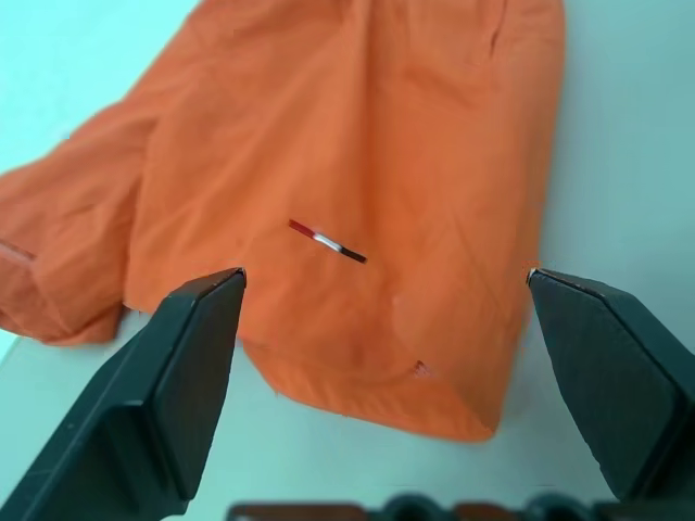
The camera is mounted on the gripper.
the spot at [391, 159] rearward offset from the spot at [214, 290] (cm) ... 11.7
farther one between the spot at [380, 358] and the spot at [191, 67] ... spot at [191, 67]
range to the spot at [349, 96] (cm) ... 24.0
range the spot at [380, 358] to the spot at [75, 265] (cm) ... 18.6
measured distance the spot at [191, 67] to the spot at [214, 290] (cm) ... 25.1
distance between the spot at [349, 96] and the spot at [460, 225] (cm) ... 12.8
